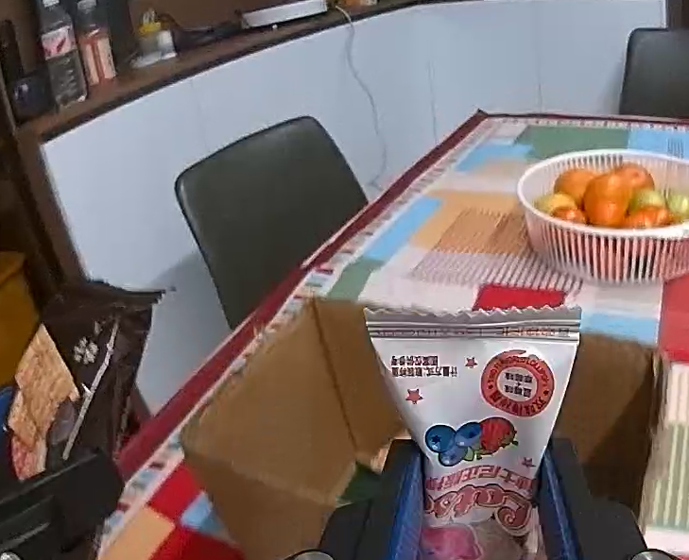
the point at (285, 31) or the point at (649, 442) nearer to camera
the point at (649, 442)

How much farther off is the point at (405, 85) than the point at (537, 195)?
1300 mm

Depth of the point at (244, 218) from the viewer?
1010 mm

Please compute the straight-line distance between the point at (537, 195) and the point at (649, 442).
518 mm

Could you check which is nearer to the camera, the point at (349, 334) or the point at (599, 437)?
the point at (599, 437)

